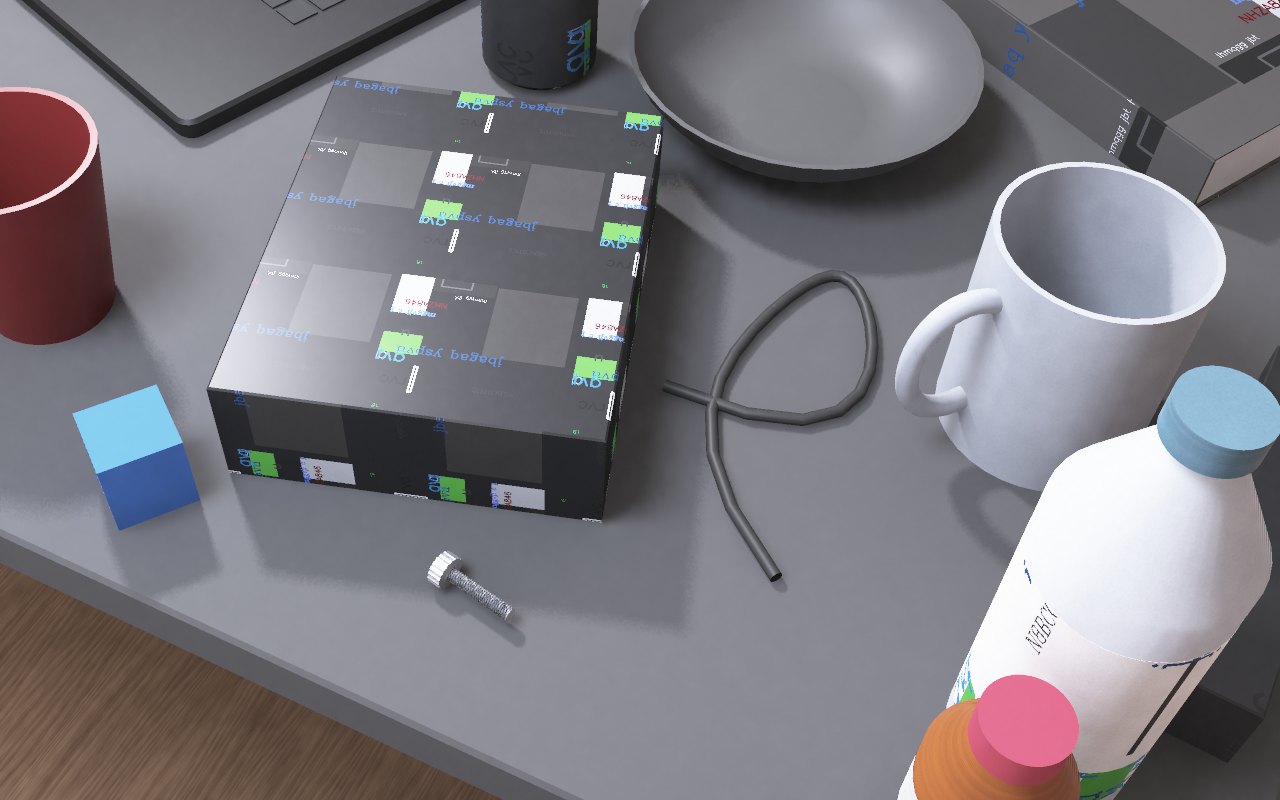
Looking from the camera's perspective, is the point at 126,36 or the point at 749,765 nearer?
the point at 749,765

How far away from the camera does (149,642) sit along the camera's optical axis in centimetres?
125.1

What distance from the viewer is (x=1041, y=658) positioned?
0.462 metres

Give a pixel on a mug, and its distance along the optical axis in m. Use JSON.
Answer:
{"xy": [1050, 350], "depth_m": 0.562}

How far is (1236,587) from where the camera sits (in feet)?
1.380

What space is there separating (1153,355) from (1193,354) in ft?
0.447

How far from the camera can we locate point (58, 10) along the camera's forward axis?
777 mm

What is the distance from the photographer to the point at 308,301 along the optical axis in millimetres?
594

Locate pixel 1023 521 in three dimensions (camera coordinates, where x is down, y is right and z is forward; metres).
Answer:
(0.051, 0.162, 0.612)

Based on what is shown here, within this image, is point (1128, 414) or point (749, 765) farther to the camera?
point (1128, 414)

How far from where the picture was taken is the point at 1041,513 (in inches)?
17.54

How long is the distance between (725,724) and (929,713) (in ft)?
0.258

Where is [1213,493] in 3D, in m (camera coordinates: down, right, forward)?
(0.026, 0.161, 0.406)

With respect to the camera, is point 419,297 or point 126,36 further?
point 126,36

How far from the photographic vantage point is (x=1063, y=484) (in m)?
0.443

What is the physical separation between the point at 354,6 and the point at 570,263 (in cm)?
26.9

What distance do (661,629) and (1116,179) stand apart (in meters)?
0.263

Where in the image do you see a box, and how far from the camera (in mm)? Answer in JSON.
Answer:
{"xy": [447, 301], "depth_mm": 598}

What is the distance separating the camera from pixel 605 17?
0.820 meters
